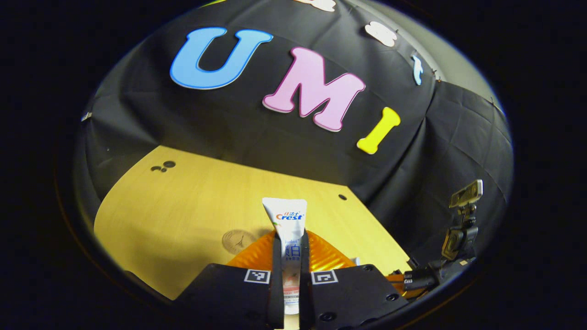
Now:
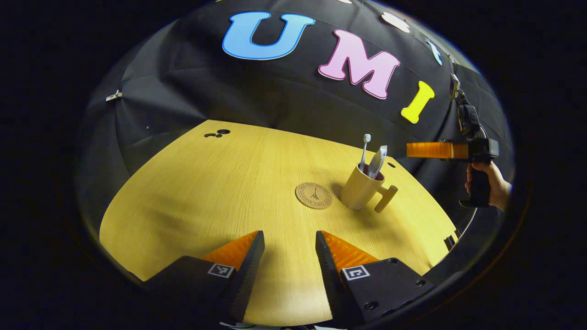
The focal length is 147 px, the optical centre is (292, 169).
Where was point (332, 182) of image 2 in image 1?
[263, 227]
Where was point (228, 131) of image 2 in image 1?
[174, 163]
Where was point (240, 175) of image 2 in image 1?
[176, 221]
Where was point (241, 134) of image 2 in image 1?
[185, 169]
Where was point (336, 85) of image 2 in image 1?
[283, 118]
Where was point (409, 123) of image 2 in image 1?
[366, 154]
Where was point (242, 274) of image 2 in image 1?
on the gripper
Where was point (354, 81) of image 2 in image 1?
[303, 113]
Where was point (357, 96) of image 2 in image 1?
[307, 129]
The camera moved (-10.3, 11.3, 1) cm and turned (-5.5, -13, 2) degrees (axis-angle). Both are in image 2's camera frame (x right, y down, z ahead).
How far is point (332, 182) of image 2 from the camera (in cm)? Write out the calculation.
Same point in image 1: (263, 227)
Lens distortion: too large to triangulate
Depth by eye ≈ 40.3 cm
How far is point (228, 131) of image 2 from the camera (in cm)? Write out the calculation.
Same point in image 1: (174, 163)
Lens distortion: too large to triangulate
Depth by eye ≈ 52.7 cm
